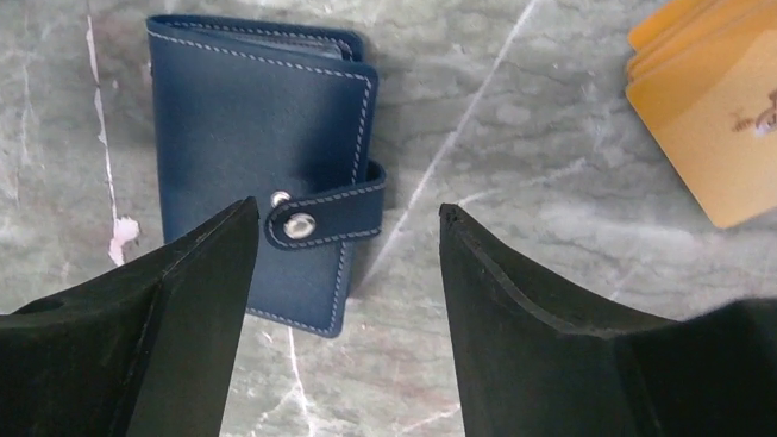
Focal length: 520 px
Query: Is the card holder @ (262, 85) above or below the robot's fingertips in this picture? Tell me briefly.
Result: In the picture, the card holder @ (262, 85) is above the robot's fingertips.
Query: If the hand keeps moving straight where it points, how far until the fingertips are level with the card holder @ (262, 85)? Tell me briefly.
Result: Close to 3.6 centimeters.
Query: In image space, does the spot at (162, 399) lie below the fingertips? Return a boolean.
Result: True.
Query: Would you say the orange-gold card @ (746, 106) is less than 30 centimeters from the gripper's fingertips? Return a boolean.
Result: true
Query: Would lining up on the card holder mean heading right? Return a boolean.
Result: false
